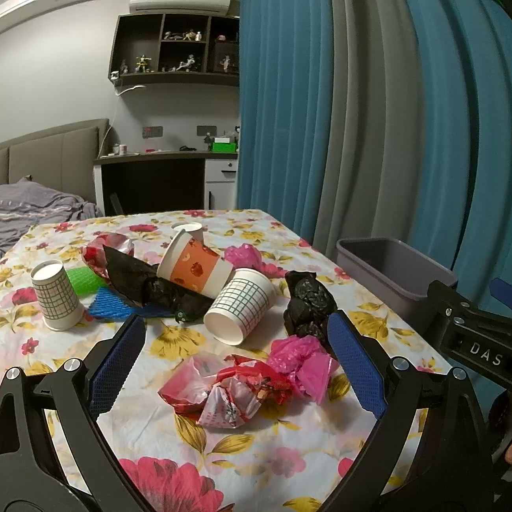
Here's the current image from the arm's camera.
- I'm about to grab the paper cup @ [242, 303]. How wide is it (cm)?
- 5.7 centimeters.
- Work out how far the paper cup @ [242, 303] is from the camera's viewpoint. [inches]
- 10.2 inches.
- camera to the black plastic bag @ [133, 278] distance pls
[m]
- 0.272 meters.
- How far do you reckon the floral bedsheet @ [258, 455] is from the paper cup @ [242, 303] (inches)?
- 6.4 inches.
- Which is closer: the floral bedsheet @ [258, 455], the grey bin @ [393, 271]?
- The floral bedsheet.
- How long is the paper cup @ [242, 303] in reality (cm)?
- 9.6 centimeters.
